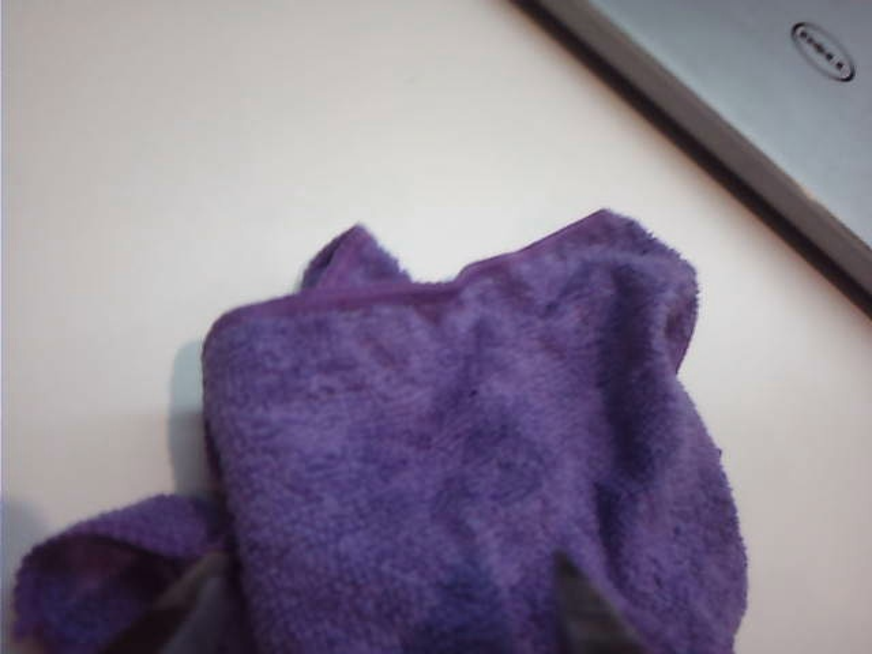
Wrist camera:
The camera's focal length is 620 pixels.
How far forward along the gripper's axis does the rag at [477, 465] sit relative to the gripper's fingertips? 4.6cm.
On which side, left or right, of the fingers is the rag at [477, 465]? Right.
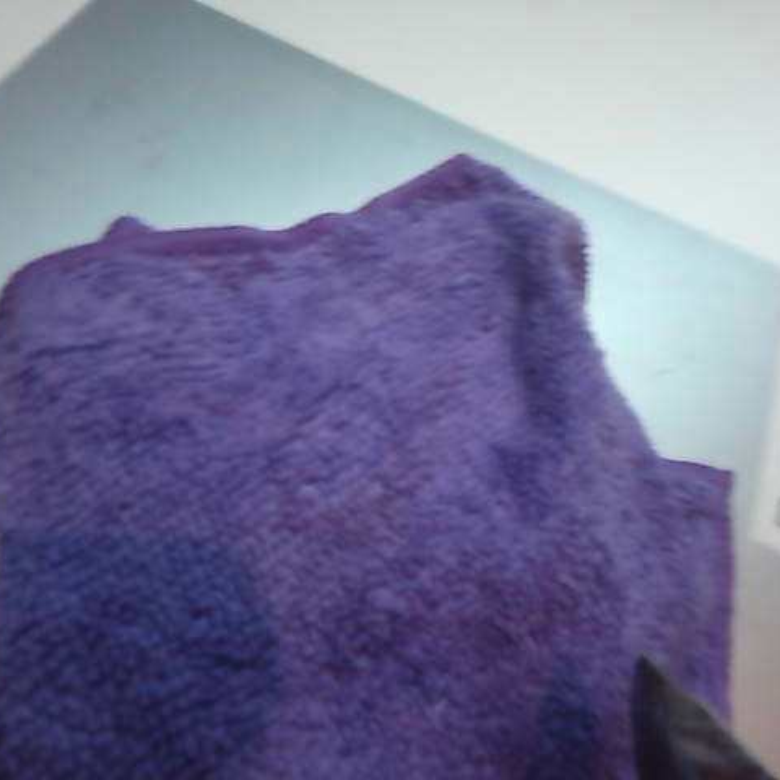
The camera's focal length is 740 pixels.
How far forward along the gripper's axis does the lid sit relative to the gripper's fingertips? 14.8cm.
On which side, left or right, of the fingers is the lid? Left.
